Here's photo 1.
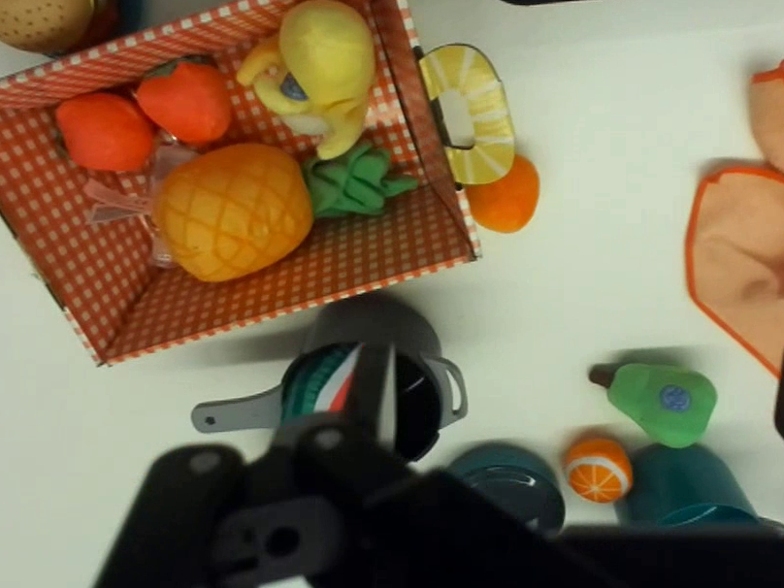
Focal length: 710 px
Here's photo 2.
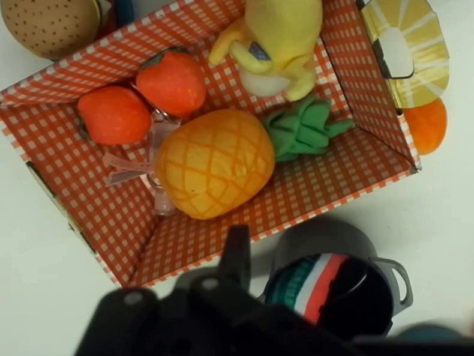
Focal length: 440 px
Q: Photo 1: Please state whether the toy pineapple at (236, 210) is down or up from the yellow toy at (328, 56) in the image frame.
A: Down
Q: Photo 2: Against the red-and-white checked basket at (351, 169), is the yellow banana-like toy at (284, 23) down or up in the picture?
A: Up
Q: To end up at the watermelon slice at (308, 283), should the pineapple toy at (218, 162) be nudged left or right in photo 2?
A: Right
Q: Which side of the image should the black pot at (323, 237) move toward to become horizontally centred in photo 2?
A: Left
